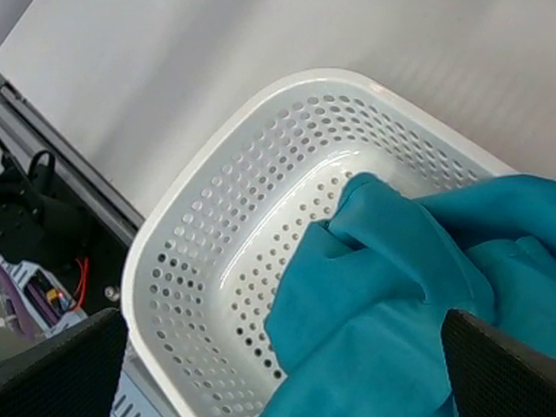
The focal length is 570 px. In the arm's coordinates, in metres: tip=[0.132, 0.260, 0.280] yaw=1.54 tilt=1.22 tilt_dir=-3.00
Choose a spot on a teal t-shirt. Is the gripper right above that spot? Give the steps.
Teal t-shirt: pixel (428, 320)
Spot straight below the gripper: (458, 379)
Gap right in the image ≈ 0.001 m
Gap up in the image ≈ 0.026 m
Image right, in the arm's axes = (cos(yaw), sin(yaw)) = (cos(1.54), sin(1.54)) = (0.031, 1.000)
Image up, in the arm's axes = (-sin(yaw), cos(yaw)) = (-1.000, 0.031)
Move = gap right · image right + gap up · image up = 0.001 · (0.031, 1.000) + 0.026 · (-1.000, 0.031) = (-0.026, 0.002) m
Goal = tip + move = (0.132, 0.260) + (-0.026, 0.002) = (0.106, 0.262) m
Length of the move = √((-0.026)² + 0.002²) = 0.026 m
Lined up (within 0.02 m)? 0.026 ≥ 0.02, so no
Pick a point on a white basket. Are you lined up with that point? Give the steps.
White basket: pixel (241, 176)
Spot straight below the gripper: (458, 379)
Gap right in the image ≈ -0.137 m
Gap up in the image ≈ 0.152 m
Image right, in the arm's axes = (cos(yaw), sin(yaw)) = (cos(1.54), sin(1.54)) = (0.031, 1.000)
Image up, in the arm's axes = (-sin(yaw), cos(yaw)) = (-1.000, 0.031)
Move = gap right · image right + gap up · image up = -0.137 · (0.031, 1.000) + 0.152 · (-1.000, 0.031) = (-0.156, -0.132) m
Goal = tip + move = (0.132, 0.260) + (-0.156, -0.132) = (-0.024, 0.128) m
Length of the move = √((-0.156)² + (-0.132)²) = 0.204 m
Lined up (within 0.02 m)? 0.204 ≥ 0.02, so no
